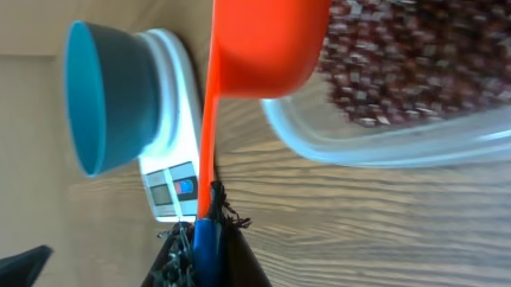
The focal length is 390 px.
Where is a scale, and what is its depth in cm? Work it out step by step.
Pixel: (168, 158)
Opposite edges: (168, 221), (170, 32)
Size in the image = √((170 - 168)² + (221 - 32)²) = 189 px
Physical size ≈ 21.8 cm
Depth = focal length × physical size / size in the image = 390 × 21.8 / 189 = 45.0 cm
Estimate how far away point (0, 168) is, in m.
1.022
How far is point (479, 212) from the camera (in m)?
0.181
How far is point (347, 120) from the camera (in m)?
0.194
